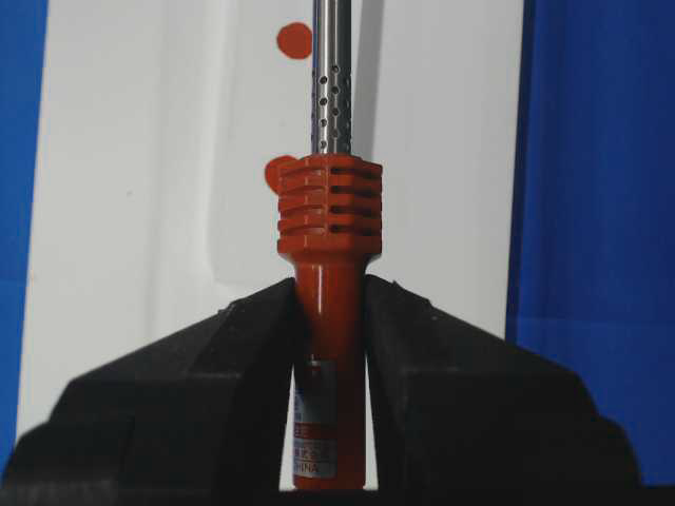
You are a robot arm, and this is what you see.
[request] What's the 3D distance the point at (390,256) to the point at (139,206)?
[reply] I'd say 12.2 centimeters.
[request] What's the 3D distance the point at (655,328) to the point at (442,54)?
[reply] I'd say 17.7 centimeters.
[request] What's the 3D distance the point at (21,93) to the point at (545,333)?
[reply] I'd say 28.0 centimeters.
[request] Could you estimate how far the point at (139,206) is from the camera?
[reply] Approximately 32.4 centimeters.
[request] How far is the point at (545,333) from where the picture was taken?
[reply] 34.6 centimeters or so.
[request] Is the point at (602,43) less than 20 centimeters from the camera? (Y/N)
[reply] N
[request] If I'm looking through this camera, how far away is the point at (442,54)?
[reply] Approximately 34.4 centimeters.
